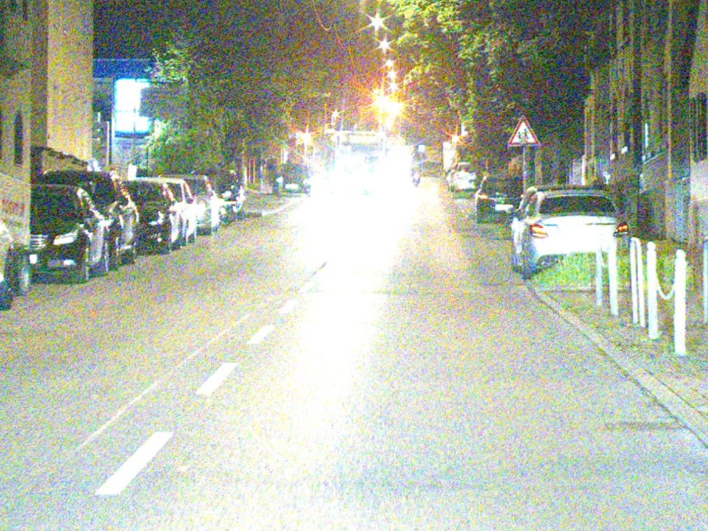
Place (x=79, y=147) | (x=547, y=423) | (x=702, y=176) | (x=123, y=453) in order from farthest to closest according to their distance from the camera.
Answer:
(x=79, y=147), (x=702, y=176), (x=547, y=423), (x=123, y=453)

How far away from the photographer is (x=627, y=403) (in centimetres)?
1908

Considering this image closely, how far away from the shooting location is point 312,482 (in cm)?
1384

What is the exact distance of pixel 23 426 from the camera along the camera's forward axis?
55.9 ft

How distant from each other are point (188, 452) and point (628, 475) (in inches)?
102

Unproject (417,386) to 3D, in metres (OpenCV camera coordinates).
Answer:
(0.48, 0.90, 20.20)

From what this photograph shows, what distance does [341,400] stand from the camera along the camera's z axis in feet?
62.7

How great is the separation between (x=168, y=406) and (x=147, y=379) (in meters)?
2.42

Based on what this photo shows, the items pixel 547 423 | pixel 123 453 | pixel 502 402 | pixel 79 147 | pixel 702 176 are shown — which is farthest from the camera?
pixel 79 147

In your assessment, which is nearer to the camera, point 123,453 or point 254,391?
point 123,453

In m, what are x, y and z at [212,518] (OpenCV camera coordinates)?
(-0.65, 1.16, 12.45)

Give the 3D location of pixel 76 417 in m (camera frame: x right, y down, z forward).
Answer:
(-1.81, 0.99, 17.59)

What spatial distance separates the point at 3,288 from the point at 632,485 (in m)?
17.4

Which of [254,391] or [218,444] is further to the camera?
[254,391]

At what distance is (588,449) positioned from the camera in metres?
15.7

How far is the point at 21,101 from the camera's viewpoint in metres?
57.0

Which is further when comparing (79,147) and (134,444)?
(79,147)

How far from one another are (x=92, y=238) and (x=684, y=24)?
25850 mm

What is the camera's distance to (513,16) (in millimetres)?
63931

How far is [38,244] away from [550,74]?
28.6 meters

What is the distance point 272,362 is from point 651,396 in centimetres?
432

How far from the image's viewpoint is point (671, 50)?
6724 cm

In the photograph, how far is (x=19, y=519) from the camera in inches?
488
